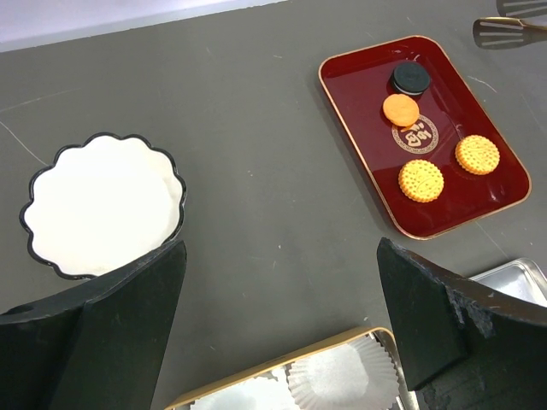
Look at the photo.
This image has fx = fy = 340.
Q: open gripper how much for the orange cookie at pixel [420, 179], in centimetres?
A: around 4.9 cm
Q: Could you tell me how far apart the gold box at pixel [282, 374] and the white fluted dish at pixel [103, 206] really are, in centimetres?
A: around 22.6 cm
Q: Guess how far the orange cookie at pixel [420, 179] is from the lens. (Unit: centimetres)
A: around 35.4 cm
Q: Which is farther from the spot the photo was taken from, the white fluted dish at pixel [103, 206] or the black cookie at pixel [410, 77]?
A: the black cookie
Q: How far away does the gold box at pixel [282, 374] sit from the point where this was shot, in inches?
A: around 11.0 in
